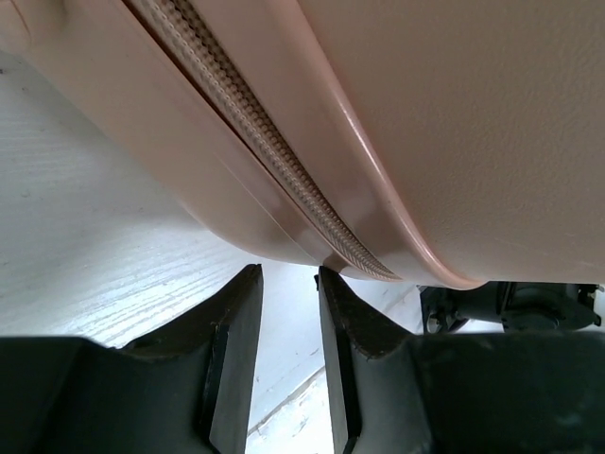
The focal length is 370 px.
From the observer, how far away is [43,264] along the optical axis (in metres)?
0.148

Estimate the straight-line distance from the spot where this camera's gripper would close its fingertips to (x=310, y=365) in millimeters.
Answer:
151

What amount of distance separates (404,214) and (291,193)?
1.24 inches

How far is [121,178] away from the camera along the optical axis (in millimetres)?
170

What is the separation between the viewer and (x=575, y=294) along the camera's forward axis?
38.6 centimetres

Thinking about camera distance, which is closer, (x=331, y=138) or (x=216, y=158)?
(x=331, y=138)

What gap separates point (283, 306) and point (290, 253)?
119 millimetres

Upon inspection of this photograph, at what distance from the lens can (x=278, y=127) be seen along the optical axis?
0.090 metres

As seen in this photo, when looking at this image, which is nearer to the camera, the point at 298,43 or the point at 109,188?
the point at 298,43

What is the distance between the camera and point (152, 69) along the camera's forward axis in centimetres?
8.8

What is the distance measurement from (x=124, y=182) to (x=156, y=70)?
0.098 m

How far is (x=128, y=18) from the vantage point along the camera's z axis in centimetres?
8.0

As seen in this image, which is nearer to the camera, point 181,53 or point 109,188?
point 181,53

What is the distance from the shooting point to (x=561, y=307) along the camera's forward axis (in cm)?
37.9

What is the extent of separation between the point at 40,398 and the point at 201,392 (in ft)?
0.127

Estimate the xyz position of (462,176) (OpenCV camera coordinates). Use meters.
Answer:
(0.035, -0.012, 0.082)

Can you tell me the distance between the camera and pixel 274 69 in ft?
0.250

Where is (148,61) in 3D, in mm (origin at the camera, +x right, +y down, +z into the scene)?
(-37, -40, 87)

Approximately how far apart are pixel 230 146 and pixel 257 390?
185mm

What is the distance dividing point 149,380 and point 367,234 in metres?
0.076

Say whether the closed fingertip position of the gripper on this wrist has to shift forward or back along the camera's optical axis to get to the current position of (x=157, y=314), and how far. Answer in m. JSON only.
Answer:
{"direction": "forward", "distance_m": 0.035}

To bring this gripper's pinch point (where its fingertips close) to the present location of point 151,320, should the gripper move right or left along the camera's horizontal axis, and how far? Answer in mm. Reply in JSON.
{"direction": "left", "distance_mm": 71}

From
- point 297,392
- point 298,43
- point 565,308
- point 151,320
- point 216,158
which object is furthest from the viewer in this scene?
point 565,308

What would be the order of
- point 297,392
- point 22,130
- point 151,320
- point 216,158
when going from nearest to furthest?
1. point 216,158
2. point 22,130
3. point 151,320
4. point 297,392

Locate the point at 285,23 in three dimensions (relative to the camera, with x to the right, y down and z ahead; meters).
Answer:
(-0.004, -0.038, 0.068)

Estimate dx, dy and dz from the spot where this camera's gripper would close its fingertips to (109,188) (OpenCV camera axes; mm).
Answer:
(-83, -35, 17)

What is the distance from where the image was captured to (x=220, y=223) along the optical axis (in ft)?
0.484
